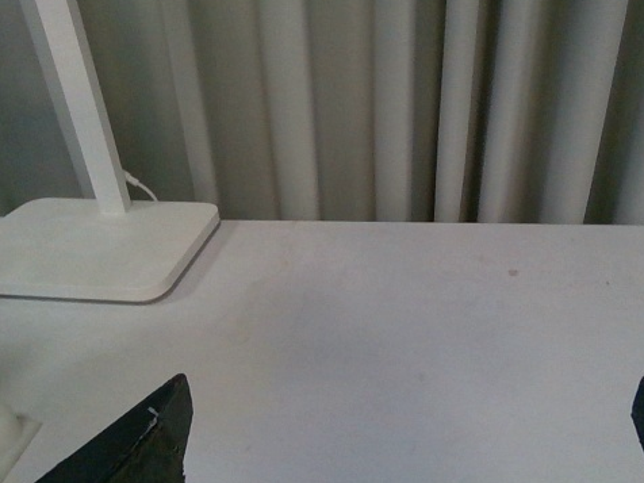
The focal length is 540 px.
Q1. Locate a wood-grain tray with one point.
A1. wood-grain tray not found

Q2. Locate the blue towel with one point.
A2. can't see any blue towel

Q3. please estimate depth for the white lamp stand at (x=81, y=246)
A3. 19.9 inches

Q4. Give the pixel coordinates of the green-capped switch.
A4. not in view

